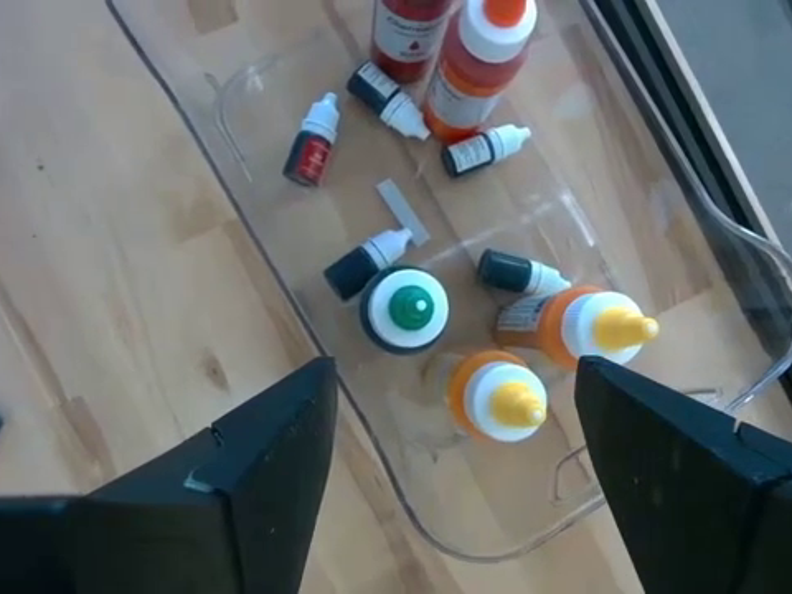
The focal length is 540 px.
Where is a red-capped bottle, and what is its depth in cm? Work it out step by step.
Location: (474, 68)
Opposite edges: (439, 54), (512, 79)
Size in pixels = √((512 − 439)² + (79 − 54)²) = 77 px
Real size ≈ 3.3 cm
Depth = focal length × real size ÷ size in pixels = 540 × 3.3 ÷ 77 = 23.1 cm
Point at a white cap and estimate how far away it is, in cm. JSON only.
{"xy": [324, 116], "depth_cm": 26.8}
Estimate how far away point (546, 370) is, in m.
0.293
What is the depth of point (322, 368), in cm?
9.9
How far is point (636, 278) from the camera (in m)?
0.303
